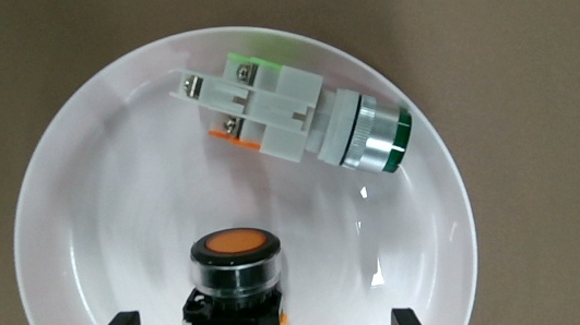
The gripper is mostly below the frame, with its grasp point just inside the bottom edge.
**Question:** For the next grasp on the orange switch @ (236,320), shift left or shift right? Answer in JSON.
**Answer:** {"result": "left"}

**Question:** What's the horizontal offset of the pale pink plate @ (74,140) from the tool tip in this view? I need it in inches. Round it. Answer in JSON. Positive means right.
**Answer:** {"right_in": -3}

